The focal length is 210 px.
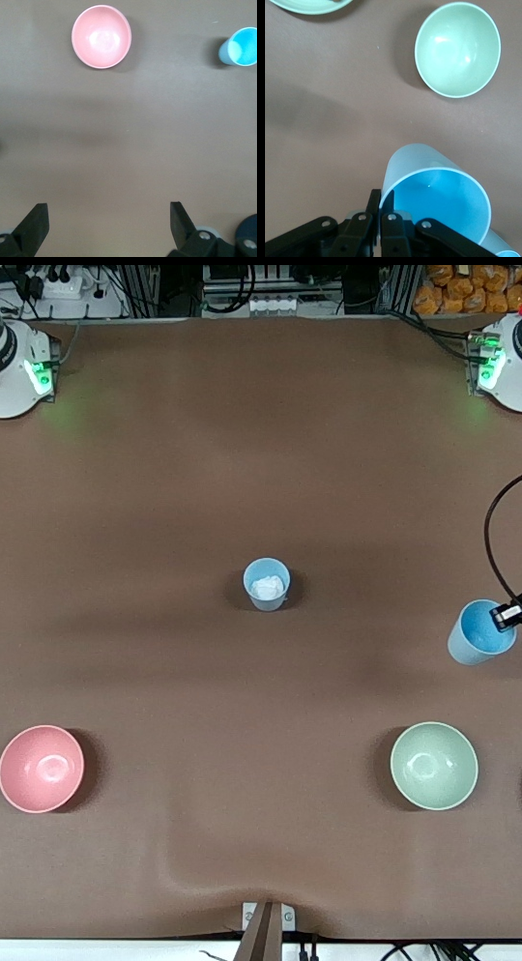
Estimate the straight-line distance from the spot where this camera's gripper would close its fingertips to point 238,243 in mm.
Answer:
93

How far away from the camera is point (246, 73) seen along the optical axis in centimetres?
52.4

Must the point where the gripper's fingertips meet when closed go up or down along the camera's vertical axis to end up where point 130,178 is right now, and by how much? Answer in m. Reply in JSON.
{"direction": "down", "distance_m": 0.085}

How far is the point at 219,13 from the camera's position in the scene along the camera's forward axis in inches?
19.56

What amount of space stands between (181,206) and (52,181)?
551 millimetres

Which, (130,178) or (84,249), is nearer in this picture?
(130,178)

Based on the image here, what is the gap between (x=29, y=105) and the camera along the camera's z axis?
0.563 meters

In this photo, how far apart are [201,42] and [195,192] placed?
40.5cm

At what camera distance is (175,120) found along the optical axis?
1.824ft

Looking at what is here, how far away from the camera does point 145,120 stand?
1.833 ft

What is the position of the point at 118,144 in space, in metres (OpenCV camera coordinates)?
(-0.028, 0.044, 0.576)

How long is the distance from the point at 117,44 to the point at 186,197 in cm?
46.1

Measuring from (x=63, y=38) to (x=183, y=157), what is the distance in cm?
44.5

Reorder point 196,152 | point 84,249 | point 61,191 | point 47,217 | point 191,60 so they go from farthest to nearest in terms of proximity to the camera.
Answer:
point 84,249 → point 61,191 → point 196,152 → point 191,60 → point 47,217

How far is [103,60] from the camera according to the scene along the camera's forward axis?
0.509m

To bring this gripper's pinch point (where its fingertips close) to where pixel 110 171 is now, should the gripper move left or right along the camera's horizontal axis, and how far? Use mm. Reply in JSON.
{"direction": "left", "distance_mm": 37}

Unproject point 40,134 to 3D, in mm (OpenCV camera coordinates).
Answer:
(-251, 16, 579)

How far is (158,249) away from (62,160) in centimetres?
40.7

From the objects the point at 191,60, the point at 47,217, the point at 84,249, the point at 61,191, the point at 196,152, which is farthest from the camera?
the point at 84,249

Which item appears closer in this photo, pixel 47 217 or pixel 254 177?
pixel 47 217

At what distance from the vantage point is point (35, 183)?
24.20 inches

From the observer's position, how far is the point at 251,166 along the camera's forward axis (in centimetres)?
57.4

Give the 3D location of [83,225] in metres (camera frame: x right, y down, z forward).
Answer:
(-0.139, 0.303, 0.639)

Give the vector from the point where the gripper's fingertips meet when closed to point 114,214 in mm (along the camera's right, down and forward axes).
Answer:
(-29, 200, 462)

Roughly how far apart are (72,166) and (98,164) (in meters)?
0.076

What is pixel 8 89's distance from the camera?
555 millimetres

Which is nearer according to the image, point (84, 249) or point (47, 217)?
point (47, 217)
